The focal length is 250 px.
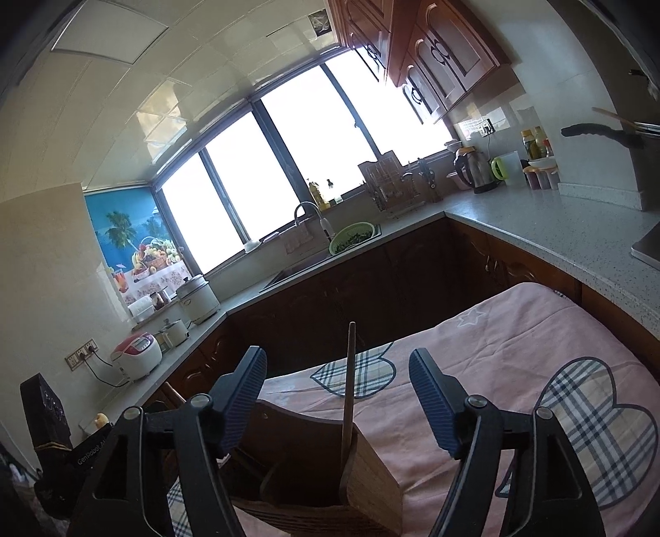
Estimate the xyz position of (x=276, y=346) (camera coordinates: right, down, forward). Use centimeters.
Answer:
(-37.9, 41.0, 158.6)

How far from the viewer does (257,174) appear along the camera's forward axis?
1970 millimetres

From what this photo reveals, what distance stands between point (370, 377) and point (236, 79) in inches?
82.52

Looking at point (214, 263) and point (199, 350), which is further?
point (214, 263)

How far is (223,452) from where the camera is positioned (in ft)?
0.207

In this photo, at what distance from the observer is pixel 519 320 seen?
342 millimetres

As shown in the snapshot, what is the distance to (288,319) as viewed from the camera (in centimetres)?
150.1

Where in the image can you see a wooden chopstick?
(349, 372)

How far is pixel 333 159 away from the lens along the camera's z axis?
1.840m

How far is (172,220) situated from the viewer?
7.072 ft

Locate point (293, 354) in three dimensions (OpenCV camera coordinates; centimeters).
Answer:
(-27.2, 45.8, 159.0)

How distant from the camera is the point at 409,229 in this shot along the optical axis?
1.217 metres

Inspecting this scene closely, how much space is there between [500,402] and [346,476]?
22.7cm

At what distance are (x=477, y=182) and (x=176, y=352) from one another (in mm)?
1885

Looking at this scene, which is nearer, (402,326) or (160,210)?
(402,326)

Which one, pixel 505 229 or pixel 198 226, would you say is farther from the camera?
pixel 198 226

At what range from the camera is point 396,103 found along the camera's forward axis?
62.48 inches

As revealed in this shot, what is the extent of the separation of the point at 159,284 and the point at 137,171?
3.704 feet
